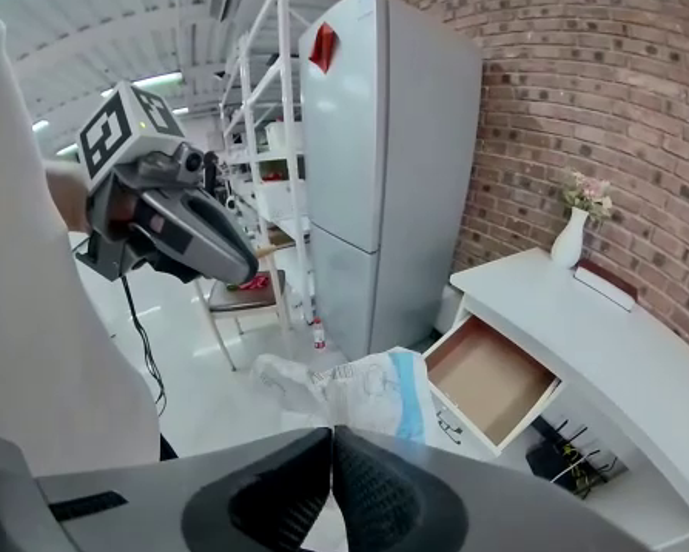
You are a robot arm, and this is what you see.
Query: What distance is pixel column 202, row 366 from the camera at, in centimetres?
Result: approx. 125.4 centimetres
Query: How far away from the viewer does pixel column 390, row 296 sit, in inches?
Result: approx. 42.6 inches
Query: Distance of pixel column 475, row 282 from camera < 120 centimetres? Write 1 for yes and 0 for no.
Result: 1
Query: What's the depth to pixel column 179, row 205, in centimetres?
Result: approx. 16.6 centimetres
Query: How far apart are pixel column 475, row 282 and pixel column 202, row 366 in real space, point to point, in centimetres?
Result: approx. 151.7 centimetres
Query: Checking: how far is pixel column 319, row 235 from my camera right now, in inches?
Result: approx. 47.7 inches
